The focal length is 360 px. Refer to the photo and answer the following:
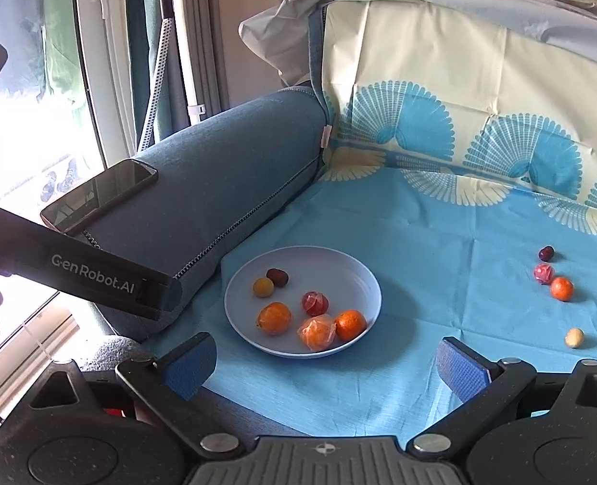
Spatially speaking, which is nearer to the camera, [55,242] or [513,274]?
[55,242]

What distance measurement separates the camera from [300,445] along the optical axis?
5.7 centimetres

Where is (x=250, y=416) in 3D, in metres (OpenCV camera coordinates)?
(-0.053, 0.180, 0.342)

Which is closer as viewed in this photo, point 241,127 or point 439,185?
point 241,127

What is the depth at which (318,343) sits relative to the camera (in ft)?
1.270

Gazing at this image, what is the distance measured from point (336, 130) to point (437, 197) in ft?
0.950

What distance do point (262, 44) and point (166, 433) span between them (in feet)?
2.997

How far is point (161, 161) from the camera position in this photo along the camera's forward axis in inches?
19.32

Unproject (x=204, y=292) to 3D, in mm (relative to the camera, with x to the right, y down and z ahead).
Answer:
(-134, 69, 496)

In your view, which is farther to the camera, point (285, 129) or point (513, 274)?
point (285, 129)

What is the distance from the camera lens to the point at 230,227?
1.839ft

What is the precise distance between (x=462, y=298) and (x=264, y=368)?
285 mm

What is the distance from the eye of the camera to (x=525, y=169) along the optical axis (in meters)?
0.645

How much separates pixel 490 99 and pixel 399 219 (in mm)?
337

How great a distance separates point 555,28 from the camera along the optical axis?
48.6cm

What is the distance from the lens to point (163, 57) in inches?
30.40

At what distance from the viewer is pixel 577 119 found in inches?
21.62
